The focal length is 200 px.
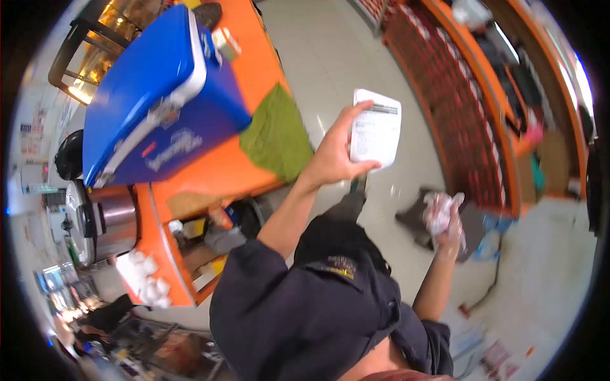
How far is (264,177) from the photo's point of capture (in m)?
0.591

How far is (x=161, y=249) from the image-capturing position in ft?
2.141

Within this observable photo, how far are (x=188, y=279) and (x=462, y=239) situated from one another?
3.328ft

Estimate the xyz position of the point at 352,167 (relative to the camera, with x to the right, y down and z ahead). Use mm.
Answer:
(70, -32, 294)

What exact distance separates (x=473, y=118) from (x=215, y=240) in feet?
5.232

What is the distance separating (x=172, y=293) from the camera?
657mm

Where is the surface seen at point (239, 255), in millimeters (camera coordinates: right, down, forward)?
(-128, 126, 336)

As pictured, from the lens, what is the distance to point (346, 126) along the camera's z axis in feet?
0.891

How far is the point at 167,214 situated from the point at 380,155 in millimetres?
782

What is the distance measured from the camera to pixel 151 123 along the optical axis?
0.883 feet

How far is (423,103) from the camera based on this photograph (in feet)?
3.841

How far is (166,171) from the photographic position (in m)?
0.535

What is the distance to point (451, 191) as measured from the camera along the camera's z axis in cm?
112.0

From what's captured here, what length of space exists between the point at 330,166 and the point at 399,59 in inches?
63.56

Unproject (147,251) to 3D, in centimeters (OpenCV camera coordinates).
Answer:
(-77.5, 30.5, 66.8)

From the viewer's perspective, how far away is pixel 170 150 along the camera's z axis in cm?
41.7
